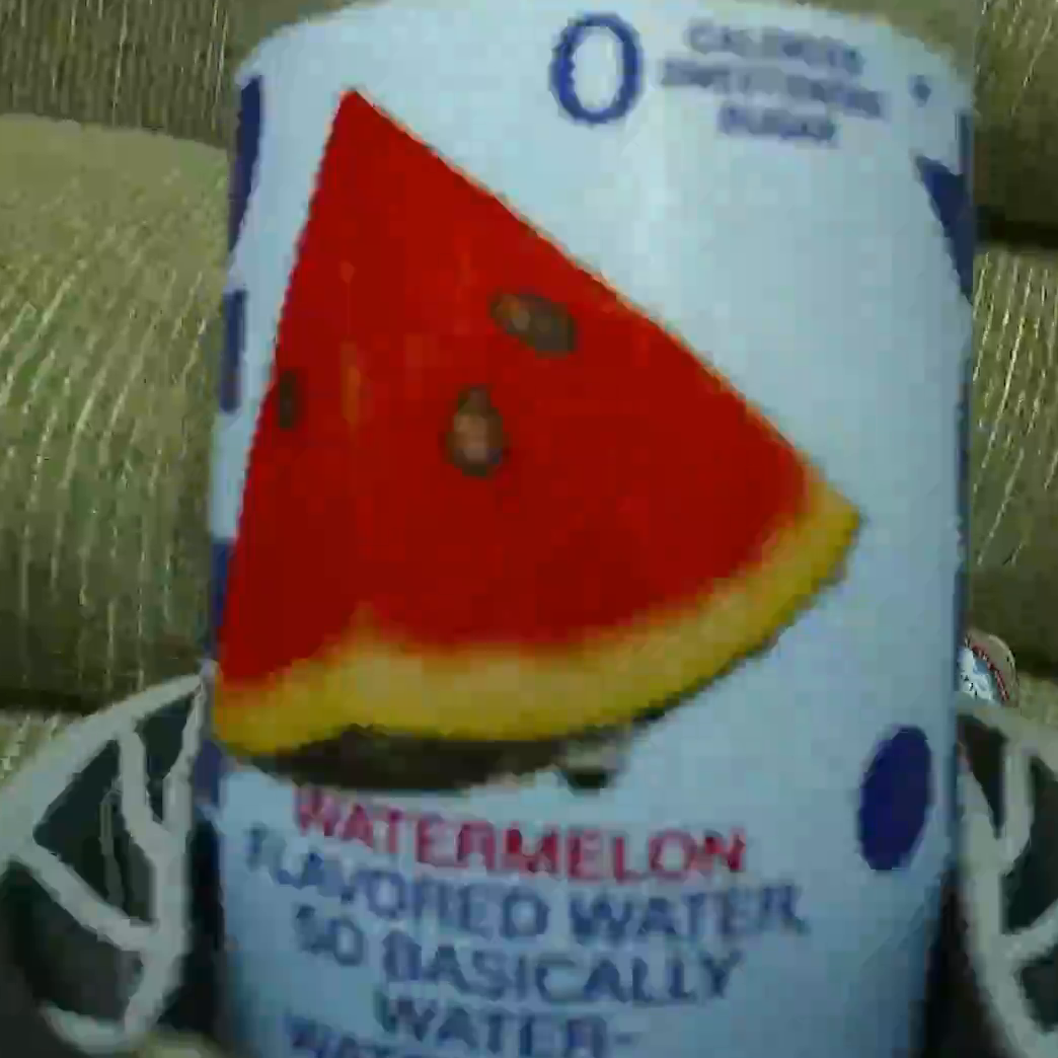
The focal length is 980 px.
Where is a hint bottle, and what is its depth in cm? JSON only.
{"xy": [597, 293], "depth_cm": 6.3}
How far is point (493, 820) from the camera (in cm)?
6.1
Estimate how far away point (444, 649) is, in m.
0.063
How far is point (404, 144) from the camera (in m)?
0.066
